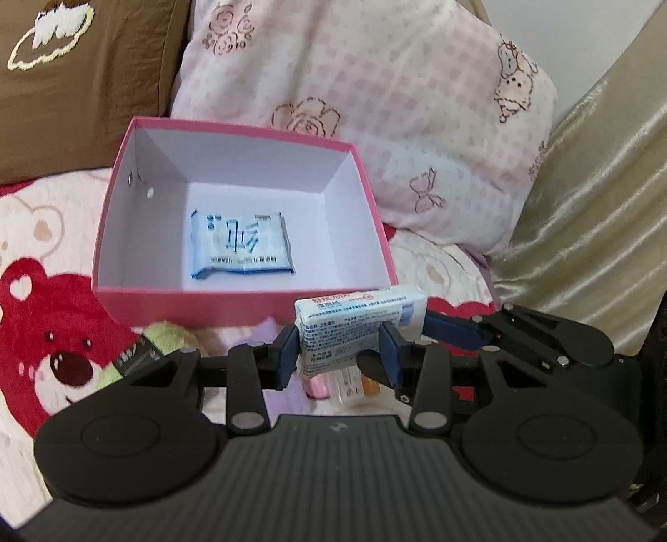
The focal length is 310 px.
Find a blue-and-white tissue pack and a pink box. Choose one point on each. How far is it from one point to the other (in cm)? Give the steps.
Blue-and-white tissue pack: at (253, 243), depth ≈ 35.5 cm
Pink box: at (172, 168), depth ≈ 34.4 cm
Gap in the image plane ≈ 14.7 cm
Depth gap = 35.5 − 34.4 = 1.1 cm
Distance = √(gap in the image plane² + depth gap²) = √(14.7² + 1.1²) = 14.7 cm
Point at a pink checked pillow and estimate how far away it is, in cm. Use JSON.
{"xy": [445, 110], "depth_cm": 39.0}
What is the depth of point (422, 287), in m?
0.462
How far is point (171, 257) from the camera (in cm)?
32.2
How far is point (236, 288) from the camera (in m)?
0.342
